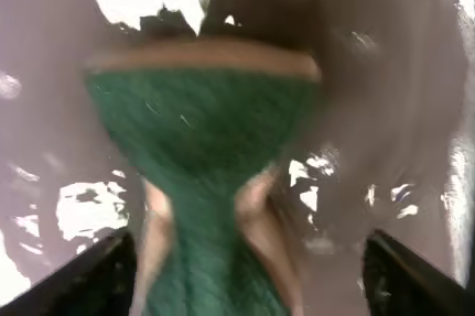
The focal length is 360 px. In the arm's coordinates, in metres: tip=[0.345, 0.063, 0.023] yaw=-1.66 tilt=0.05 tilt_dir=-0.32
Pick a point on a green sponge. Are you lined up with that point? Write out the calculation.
Green sponge: at (202, 134)
Where the gripper would land: (247, 247)
Error right in the picture: about -0.010 m
Error up in the picture: about 0.034 m
Picture right, in the arm's axes = (cos(yaw), sin(yaw)) = (cos(-1.66), sin(-1.66)) = (-0.089, -0.996)
Picture up, in the arm's axes = (-sin(yaw), cos(yaw)) = (0.996, -0.089)
Move = error right * picture right + error up * picture up = -0.010 * (-0.089, -0.996) + 0.034 * (0.996, -0.089) = (0.035, 0.007) m
New position = tip + move = (0.345, 0.063) + (0.035, 0.007) = (0.380, 0.070) m
Length of the move = sqrt(0.035^2 + 0.007^2) = 0.036 m
Lined up (within 0.02 m)? 0.036 >= 0.02, so no
